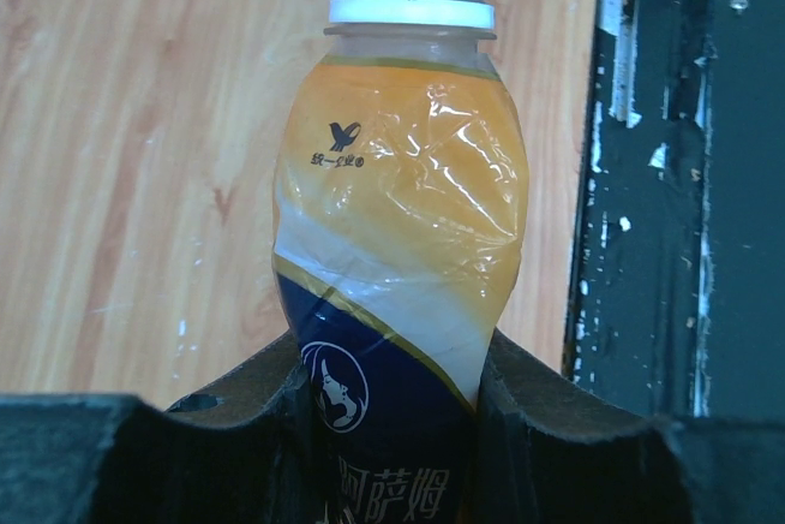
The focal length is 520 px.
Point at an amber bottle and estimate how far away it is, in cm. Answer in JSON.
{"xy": [400, 212], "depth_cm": 7.7}
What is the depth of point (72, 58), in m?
0.328
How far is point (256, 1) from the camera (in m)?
0.327
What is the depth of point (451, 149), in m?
0.079
